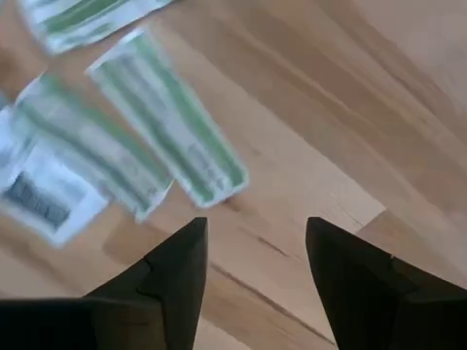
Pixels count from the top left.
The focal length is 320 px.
The true length of the green-and-white strip packet at (131,73), not its pixel size, is 0.090 metres.
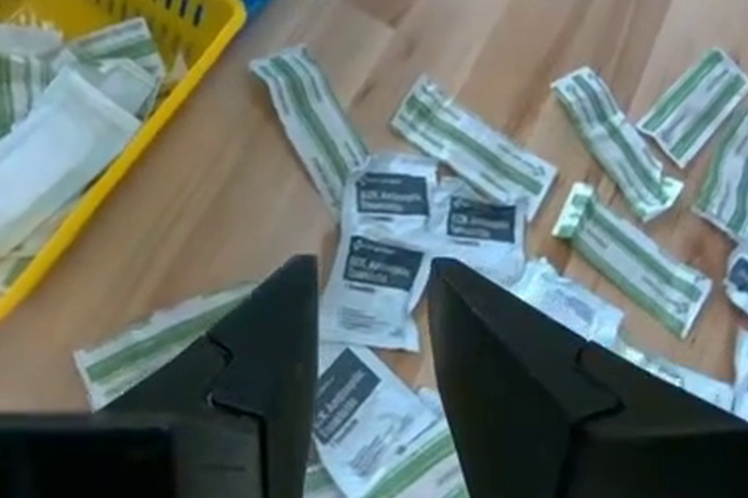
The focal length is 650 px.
The true length of the long green-and-white strip at (667,287), not its pixel size, is 0.084 metres.
